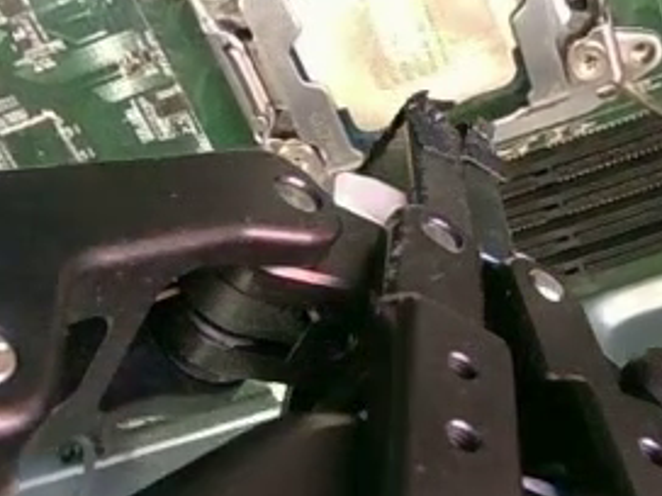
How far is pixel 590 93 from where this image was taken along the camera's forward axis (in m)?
0.218

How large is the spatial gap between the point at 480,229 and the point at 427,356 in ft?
0.158

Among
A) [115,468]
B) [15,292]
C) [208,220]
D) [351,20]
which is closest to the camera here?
[15,292]

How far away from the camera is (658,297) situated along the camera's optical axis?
24.7 centimetres

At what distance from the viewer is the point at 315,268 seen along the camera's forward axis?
0.372ft

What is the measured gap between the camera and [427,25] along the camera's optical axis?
20.3cm

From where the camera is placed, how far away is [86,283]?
8.6cm

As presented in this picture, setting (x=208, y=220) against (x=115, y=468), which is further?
(x=115, y=468)

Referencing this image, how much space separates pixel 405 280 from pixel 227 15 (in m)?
0.114

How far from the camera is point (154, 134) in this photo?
8.96 inches

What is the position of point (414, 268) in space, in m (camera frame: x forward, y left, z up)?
(0.113, -0.010, -0.002)

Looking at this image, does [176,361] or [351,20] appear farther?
[351,20]

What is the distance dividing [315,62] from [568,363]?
119mm

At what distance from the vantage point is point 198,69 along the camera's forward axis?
0.716 feet

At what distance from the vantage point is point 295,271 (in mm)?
111

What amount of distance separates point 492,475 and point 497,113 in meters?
0.149

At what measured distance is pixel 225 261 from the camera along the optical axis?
102mm

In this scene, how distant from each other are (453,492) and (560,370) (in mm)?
33

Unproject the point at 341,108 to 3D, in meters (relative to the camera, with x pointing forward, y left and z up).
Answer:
(0.215, -0.003, 0.031)

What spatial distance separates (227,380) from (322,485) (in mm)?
32

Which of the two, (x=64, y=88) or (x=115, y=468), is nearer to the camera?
(x=64, y=88)

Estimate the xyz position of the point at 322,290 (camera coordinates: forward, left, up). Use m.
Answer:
(0.112, 0.001, -0.005)

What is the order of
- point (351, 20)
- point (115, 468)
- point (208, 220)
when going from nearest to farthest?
1. point (208, 220)
2. point (351, 20)
3. point (115, 468)
